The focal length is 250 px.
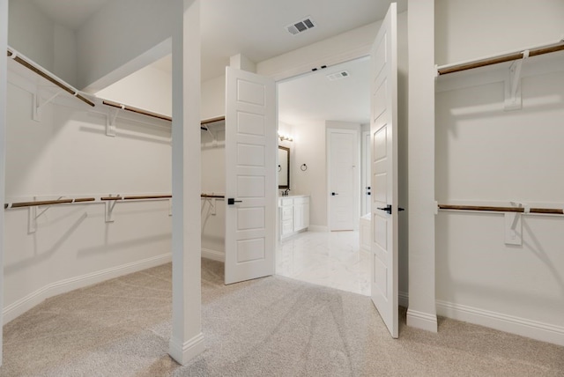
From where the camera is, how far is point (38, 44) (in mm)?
2322

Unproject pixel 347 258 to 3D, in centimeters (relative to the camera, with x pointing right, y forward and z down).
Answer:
(98, 367, 105)

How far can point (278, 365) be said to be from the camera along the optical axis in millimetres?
1440

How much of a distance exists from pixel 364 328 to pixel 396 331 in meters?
0.22

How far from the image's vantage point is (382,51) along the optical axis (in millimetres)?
1889

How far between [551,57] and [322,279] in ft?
8.51

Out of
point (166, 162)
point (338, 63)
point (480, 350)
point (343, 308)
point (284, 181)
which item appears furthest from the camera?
point (284, 181)

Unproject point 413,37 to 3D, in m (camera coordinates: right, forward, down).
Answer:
(1.00, 1.87, -1.15)

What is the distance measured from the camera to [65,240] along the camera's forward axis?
2.44 m

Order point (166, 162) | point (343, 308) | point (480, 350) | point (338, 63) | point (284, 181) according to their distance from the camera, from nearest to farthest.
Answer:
1. point (480, 350)
2. point (343, 308)
3. point (338, 63)
4. point (166, 162)
5. point (284, 181)

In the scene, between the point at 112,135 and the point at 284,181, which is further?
the point at 284,181

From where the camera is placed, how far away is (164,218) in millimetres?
3373

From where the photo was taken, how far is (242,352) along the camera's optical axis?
155cm

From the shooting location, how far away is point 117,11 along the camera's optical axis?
2.22m

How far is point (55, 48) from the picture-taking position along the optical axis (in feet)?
8.27

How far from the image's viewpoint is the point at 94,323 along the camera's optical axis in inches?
73.4

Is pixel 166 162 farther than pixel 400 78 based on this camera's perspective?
Yes

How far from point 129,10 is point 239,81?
109 cm

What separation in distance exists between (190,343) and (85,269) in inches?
73.2

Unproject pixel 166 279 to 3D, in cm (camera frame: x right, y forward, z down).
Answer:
(-129, 274, 102)

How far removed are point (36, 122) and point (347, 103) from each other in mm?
4426

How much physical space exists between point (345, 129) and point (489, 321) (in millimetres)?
4969

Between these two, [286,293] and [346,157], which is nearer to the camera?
[286,293]
